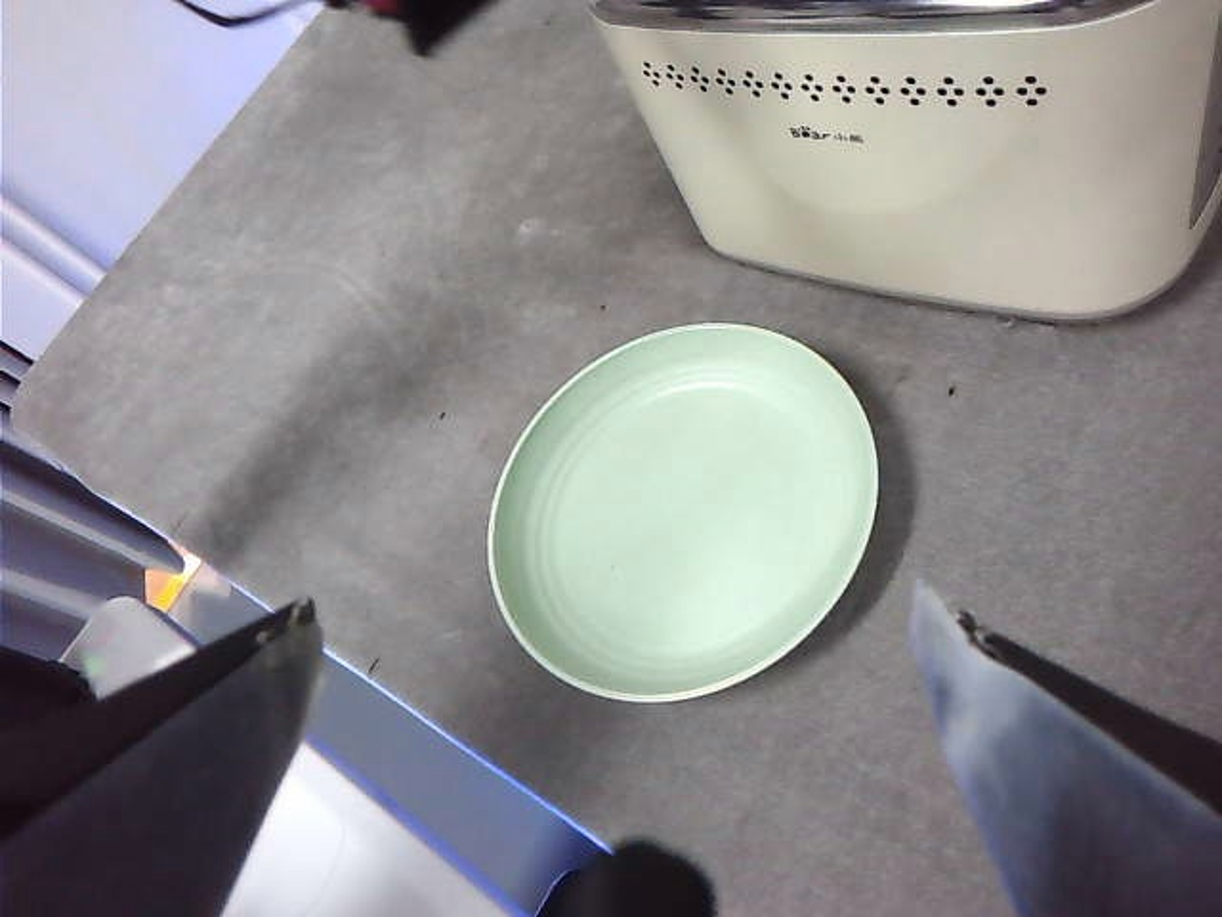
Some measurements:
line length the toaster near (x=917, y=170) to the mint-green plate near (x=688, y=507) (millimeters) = 184
